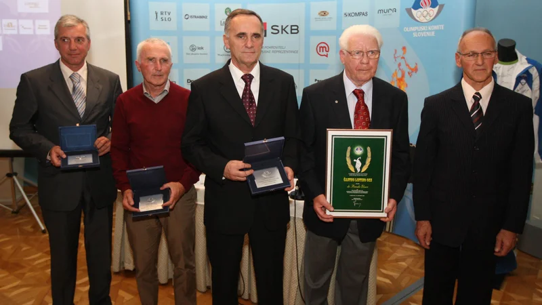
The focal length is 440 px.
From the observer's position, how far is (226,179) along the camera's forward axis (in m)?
2.22

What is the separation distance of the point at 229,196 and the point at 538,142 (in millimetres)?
3036

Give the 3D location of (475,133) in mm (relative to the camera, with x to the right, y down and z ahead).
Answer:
(1021, -96, 2176)

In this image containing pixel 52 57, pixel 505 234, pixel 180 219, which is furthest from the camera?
pixel 52 57

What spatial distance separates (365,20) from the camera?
193 inches

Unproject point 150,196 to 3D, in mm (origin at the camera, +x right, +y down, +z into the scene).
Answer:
(-685, 248, 2473)

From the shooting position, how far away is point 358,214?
2201 millimetres

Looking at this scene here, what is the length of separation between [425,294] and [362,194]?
70 centimetres

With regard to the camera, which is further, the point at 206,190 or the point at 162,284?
the point at 162,284

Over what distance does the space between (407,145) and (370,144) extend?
1.00ft

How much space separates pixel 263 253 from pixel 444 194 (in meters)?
0.98

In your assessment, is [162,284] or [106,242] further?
[162,284]

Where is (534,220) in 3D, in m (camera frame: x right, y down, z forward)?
(2.67, 0.69, 4.42)

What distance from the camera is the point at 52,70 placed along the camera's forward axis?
107 inches

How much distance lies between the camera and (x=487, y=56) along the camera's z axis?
217 centimetres

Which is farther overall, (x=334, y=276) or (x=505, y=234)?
(x=334, y=276)

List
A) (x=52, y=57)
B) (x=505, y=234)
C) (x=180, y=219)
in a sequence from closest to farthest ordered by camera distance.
(x=505, y=234), (x=180, y=219), (x=52, y=57)

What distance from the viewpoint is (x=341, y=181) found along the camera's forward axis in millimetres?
2195

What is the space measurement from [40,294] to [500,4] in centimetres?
535

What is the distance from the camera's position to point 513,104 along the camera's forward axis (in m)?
2.19

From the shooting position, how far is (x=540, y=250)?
14.3 ft

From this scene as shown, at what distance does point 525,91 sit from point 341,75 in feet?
6.89

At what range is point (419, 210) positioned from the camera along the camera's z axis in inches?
91.4
